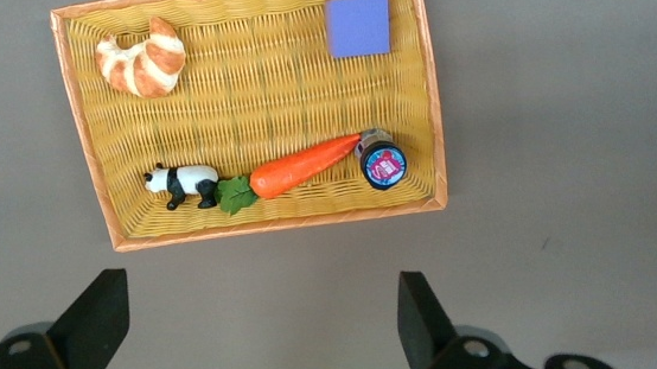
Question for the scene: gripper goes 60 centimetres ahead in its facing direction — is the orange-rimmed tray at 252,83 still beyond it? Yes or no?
no
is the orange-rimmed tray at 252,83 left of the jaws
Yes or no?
yes
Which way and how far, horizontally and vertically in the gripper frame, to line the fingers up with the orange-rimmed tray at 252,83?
3.9 centimetres left; 7.7 centimetres up
